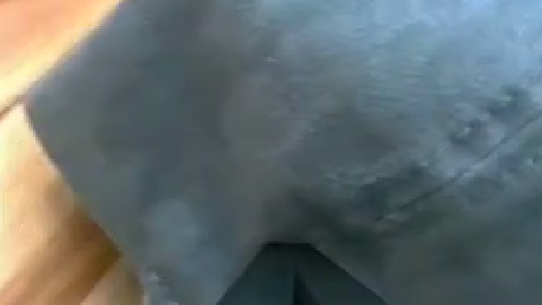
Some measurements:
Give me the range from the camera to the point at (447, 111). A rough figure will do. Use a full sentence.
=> Relative to the camera, the point at (447, 111) sits at a depth of 4 inches.
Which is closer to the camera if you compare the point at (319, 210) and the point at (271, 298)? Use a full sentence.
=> Between the point at (271, 298) and the point at (319, 210), the nearer to the camera turns out to be the point at (271, 298).
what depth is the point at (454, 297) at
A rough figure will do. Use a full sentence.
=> Looking through the camera, the point at (454, 297) is about 4 inches away.
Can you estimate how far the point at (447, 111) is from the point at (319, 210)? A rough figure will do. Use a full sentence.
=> Between the point at (319, 210) and the point at (447, 111), the distance is 1 inch.
